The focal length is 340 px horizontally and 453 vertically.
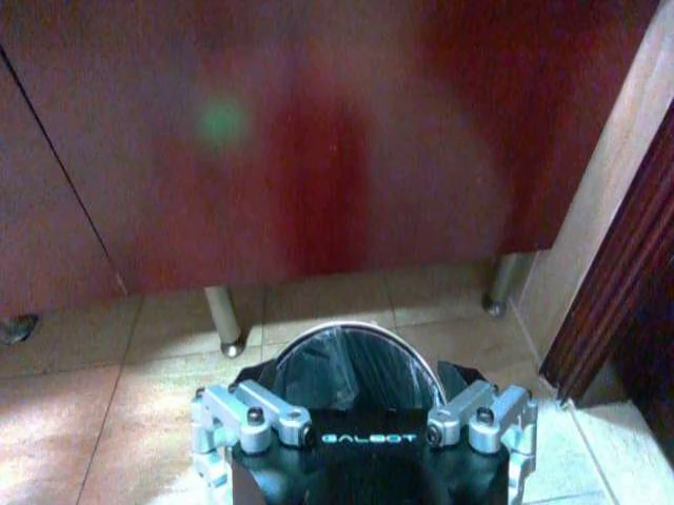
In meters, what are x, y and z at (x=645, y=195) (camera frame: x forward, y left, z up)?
(0.465, -0.418, 0.069)

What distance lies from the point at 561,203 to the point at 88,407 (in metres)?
0.955

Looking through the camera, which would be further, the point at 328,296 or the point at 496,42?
the point at 328,296

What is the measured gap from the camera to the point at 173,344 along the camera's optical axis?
30.88 inches

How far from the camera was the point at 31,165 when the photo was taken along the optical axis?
45.0 centimetres

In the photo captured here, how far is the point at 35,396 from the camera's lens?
2.351 ft

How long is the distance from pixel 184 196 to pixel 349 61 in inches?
10.80

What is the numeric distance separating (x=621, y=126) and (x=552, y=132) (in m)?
0.093

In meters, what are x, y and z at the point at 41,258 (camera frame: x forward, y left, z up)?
(0.529, 0.460, 0.004)

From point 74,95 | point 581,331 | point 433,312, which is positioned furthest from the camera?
point 433,312

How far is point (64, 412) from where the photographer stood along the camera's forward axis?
69.3 centimetres

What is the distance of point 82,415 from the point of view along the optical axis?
0.691 meters

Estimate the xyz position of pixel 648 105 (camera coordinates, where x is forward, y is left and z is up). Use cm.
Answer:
(46.0, -41.7, 15.9)

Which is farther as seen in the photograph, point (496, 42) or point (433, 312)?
point (433, 312)

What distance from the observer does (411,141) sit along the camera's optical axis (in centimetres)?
49.4

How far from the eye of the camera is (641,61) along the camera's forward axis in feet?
1.508

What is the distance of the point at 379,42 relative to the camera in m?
0.416

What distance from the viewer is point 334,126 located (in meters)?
0.469

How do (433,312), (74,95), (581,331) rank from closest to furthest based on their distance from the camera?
1. (74,95)
2. (581,331)
3. (433,312)

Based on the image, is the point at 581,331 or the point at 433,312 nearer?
the point at 581,331

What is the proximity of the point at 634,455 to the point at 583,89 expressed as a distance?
491 millimetres

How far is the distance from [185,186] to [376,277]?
519 mm

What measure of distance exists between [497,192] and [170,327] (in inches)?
28.87
